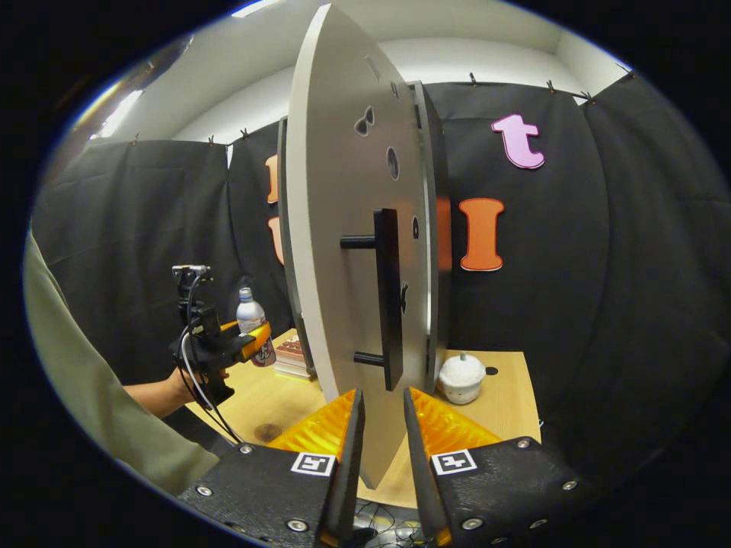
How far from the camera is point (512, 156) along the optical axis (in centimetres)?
63.2

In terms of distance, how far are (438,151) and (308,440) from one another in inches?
20.40

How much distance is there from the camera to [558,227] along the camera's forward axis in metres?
0.632

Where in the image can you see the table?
(272, 395)

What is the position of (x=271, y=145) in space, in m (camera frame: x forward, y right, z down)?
(0.871, -0.418, -0.634)

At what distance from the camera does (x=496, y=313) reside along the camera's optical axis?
2.552 feet

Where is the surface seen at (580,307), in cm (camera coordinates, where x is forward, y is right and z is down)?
(64.7, 81.0, 13.7)

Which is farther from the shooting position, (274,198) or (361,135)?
(274,198)

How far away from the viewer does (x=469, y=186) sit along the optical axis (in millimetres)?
712

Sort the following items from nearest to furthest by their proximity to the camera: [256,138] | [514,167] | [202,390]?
1. [202,390]
2. [514,167]
3. [256,138]

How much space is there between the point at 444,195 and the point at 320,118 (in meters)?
0.390

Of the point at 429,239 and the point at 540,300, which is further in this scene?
the point at 540,300

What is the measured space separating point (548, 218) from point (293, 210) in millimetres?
850

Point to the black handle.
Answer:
(388, 297)

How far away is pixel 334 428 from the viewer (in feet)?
0.310

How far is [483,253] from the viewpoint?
752mm

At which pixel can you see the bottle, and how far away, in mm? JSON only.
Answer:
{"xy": [250, 323], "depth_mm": 402}

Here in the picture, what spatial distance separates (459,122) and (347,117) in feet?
2.496

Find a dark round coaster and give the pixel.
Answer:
(268,431)

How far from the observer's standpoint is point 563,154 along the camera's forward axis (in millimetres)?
551

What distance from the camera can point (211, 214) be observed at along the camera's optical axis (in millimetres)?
1027

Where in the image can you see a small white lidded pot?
[461, 377]
